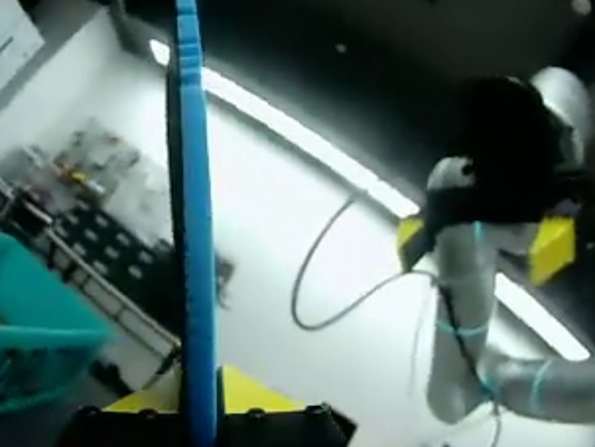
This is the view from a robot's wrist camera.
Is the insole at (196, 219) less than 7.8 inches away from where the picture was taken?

Yep.

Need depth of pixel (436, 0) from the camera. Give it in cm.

Around 217.3 centimetres.

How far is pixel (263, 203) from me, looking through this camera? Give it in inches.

Around 130.0 inches.

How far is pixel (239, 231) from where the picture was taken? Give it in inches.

Around 125.9 inches.

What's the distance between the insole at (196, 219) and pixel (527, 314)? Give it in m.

Around 3.709 metres.

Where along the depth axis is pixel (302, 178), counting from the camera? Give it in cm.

Around 342.4 centimetres.

